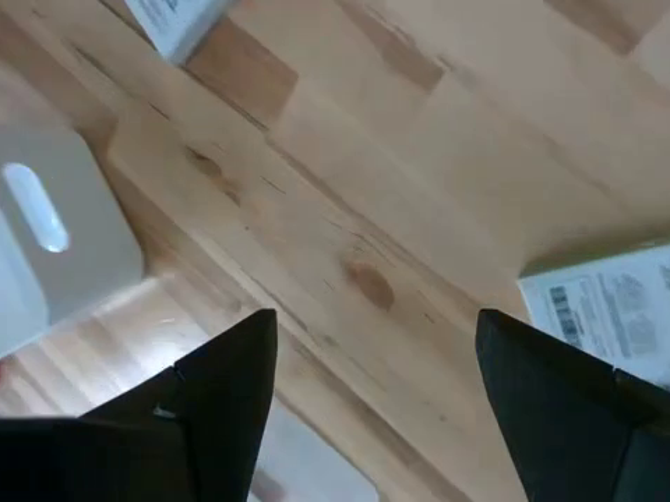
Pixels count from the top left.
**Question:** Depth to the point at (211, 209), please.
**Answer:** Seen from the camera, the point at (211, 209) lies at a depth of 28.8 centimeters.

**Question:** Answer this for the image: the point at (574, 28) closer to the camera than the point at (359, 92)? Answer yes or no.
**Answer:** Yes

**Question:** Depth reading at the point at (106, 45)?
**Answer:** From where the picture was taken, the point at (106, 45) is about 29.0 centimeters away.

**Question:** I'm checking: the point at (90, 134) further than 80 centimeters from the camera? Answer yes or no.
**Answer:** No

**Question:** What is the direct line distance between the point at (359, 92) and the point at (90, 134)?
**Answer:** From the point at (359, 92) to the point at (90, 134) it is 20.7 centimeters.

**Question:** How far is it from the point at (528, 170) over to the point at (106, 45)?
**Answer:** The distance of the point at (528, 170) from the point at (106, 45) is about 26.6 centimeters.

